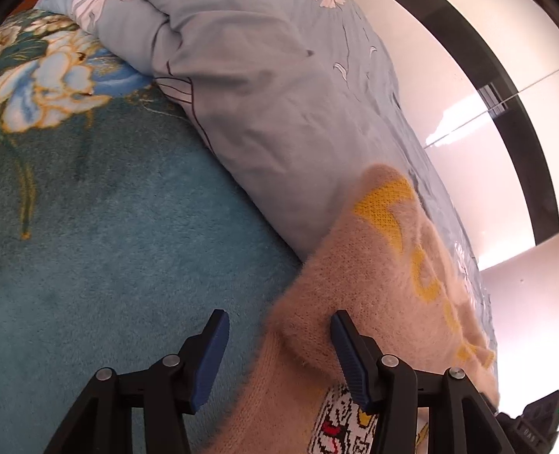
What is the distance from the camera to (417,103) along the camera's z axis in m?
1.035

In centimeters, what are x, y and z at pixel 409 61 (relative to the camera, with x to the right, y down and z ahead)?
(71.1, -93.1, 92.3)

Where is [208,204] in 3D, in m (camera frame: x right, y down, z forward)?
(-0.054, -0.017, 0.175)

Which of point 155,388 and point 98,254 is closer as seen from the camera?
point 155,388

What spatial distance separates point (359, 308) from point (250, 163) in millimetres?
123

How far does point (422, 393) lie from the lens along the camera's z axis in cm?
5.5

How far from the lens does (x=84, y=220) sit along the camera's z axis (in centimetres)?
11.3

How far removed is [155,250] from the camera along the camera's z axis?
0.138 m

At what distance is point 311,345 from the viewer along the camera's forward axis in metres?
0.114

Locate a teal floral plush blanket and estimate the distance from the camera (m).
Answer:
(99, 250), 0.113 m

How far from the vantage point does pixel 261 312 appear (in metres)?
0.164

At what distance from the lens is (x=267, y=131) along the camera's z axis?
0.163 metres

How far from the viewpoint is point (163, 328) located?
120 mm

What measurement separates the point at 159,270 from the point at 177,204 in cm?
5.1

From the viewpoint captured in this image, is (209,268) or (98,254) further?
(209,268)

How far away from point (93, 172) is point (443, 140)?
1495 mm

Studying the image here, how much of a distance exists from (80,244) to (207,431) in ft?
0.455
